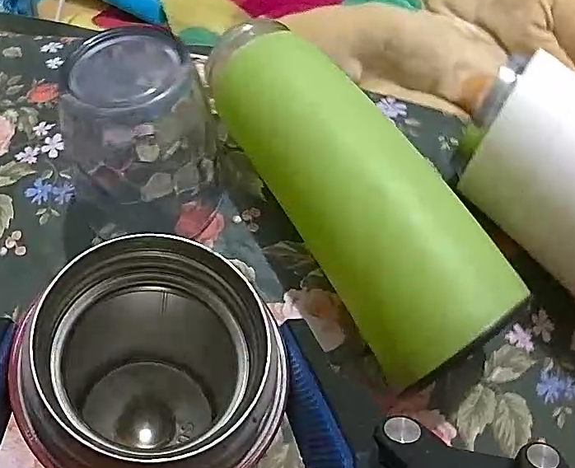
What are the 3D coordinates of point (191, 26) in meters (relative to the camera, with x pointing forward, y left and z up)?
(0.449, 0.084, 0.196)

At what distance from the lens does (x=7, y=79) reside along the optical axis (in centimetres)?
28.3

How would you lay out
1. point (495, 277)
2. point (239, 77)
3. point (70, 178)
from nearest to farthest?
point (495, 277)
point (239, 77)
point (70, 178)

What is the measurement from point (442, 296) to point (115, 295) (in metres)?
0.111

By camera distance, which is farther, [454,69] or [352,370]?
[454,69]

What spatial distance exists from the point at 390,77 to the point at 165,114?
12.83 inches

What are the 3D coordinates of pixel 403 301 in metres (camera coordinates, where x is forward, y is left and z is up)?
(0.177, -0.042, -0.024)

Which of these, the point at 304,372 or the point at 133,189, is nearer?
the point at 304,372

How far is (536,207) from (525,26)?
371 mm

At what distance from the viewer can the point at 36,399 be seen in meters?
0.086

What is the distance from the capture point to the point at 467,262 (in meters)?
0.174

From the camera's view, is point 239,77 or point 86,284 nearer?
point 86,284

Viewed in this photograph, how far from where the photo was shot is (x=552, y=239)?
0.208 m

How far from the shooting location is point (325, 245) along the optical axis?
0.667ft

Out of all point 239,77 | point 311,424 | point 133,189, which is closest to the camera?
point 311,424

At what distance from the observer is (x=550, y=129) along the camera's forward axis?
0.632 ft

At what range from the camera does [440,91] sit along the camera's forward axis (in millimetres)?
457

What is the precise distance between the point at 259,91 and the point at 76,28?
0.334 m

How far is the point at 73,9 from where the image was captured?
47.7cm

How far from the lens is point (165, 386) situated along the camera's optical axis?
4.95 inches

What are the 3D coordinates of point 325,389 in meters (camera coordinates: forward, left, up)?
(0.095, -0.008, -0.029)

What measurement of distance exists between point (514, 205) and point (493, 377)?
77 millimetres
